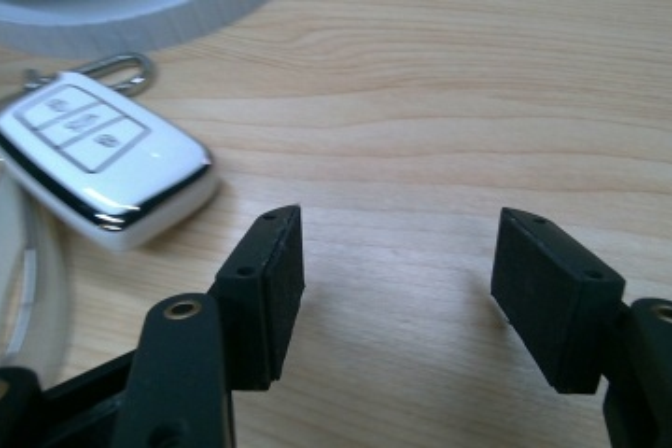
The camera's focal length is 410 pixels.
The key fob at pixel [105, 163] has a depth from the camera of 4 in.
